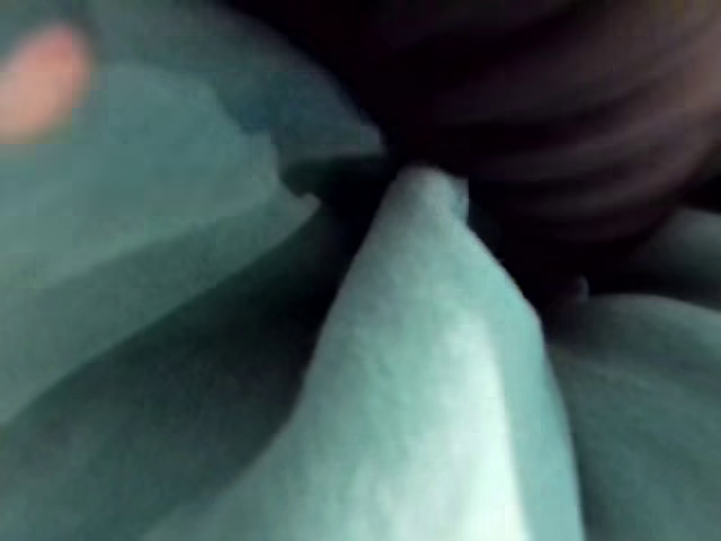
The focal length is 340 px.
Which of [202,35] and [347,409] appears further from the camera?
[202,35]

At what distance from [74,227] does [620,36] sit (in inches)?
4.12

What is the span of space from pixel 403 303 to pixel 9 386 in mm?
74

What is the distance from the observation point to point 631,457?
0.162 ft

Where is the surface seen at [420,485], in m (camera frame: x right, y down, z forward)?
(0.006, 0.022, 0.038)

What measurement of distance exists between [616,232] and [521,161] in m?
0.03

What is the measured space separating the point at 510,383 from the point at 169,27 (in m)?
0.09

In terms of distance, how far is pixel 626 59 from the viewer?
0.04 metres

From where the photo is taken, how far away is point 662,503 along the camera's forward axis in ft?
0.15

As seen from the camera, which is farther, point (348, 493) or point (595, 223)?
point (595, 223)

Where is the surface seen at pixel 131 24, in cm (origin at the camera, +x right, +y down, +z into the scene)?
(-5.1, -5.6, 7.3)

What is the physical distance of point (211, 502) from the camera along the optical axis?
0.148 ft

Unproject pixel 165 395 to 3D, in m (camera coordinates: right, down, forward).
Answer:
(-0.037, 0.020, 0.062)

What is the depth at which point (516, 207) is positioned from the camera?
0.212ft

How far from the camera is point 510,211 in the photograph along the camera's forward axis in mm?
66

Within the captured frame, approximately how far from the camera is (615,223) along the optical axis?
0.214ft

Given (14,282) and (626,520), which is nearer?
(626,520)

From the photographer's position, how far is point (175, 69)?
0.07 m

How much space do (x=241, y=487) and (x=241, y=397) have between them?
1.6 centimetres

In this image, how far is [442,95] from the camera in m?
0.05

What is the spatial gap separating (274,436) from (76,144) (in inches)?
3.41
